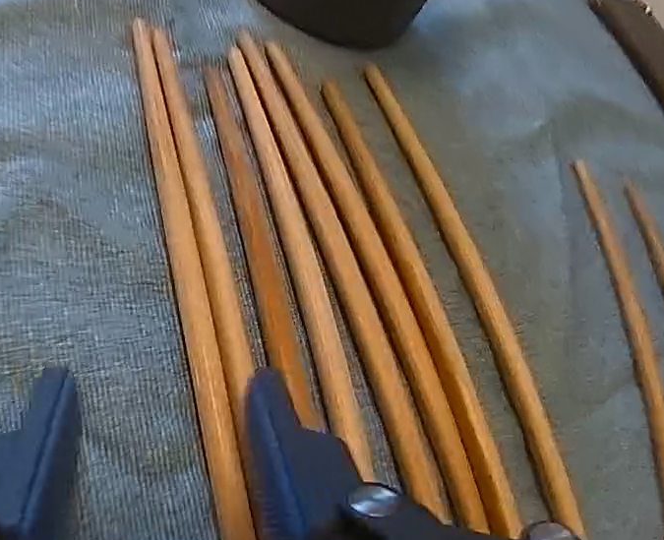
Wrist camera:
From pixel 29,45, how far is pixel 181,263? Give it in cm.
Close to 8.4 centimeters.

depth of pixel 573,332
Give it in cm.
Looks like 20.1 centimeters.

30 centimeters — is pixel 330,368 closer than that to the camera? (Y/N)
Y.

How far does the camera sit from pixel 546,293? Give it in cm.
Looks like 20.2 centimeters.

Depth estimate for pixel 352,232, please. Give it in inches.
That's 6.7 inches.

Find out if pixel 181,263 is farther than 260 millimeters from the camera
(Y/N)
N.

